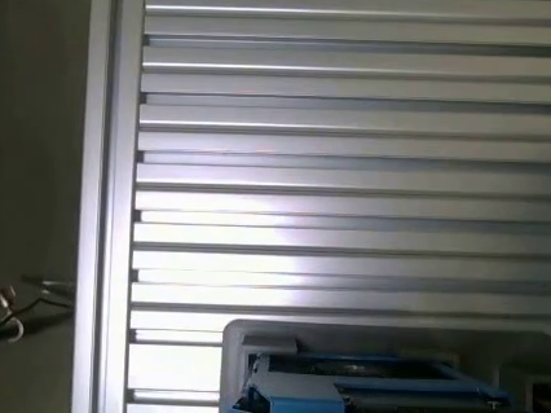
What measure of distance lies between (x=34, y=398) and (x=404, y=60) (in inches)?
44.41

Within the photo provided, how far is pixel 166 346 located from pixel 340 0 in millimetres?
260

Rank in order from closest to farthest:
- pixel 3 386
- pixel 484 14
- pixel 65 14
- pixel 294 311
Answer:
pixel 294 311, pixel 484 14, pixel 3 386, pixel 65 14

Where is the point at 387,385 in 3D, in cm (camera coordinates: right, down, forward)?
(4.7, 7.5, 20.8)

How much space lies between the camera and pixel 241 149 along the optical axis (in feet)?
1.132

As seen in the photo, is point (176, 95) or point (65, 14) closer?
point (176, 95)

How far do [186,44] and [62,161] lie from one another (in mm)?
916

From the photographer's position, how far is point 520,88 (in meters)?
0.345

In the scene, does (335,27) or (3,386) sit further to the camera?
(3,386)

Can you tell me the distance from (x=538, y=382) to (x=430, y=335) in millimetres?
68

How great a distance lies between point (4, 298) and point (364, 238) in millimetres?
394

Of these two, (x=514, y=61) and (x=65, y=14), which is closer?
(x=514, y=61)

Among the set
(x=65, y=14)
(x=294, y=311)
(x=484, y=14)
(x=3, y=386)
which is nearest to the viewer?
(x=294, y=311)

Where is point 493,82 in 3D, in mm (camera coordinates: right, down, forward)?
(145, -82, 345)

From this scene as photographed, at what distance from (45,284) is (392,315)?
1004 mm

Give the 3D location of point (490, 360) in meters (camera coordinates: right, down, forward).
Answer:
(0.139, 0.099, 0.321)

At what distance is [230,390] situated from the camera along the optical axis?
1.036 feet

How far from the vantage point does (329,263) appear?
33.3cm

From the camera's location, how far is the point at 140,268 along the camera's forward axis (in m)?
0.338

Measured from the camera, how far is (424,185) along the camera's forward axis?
338 millimetres

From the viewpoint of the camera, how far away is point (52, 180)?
3.817 ft

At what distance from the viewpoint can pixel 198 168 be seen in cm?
34.5

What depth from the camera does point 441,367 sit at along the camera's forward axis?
0.867ft
